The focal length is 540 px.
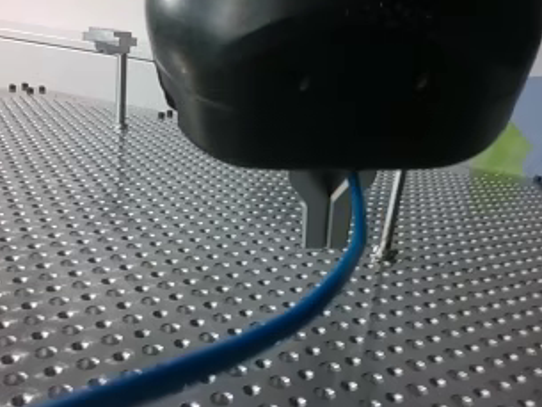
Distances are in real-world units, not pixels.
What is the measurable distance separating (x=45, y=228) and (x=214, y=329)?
0.531 ft

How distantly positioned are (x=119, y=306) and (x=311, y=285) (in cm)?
11.6

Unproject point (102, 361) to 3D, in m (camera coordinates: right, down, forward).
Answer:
(-0.073, 0.068, 0.234)

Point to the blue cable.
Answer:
(256, 336)

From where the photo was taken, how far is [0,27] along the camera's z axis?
1.431m

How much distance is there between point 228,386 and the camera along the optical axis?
0.749 ft

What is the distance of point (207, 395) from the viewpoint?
221 millimetres

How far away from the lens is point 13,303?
0.269 meters

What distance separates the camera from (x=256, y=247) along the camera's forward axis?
1.227 feet

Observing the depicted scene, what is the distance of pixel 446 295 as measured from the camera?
340mm

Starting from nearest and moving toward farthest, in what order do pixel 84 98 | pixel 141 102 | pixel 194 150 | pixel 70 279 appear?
pixel 70 279
pixel 194 150
pixel 84 98
pixel 141 102

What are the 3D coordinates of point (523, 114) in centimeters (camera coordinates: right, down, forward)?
(49.2, -17.3, 105.2)

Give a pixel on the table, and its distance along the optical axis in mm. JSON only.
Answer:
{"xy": [34, 255], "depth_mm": 324}

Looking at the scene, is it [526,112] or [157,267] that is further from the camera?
[526,112]

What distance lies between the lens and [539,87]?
110.2cm

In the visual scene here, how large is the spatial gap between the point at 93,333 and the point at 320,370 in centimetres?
10.7

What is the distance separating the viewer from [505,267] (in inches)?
15.78

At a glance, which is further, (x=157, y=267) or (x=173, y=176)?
(x=173, y=176)

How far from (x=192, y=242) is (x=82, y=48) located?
1115 millimetres
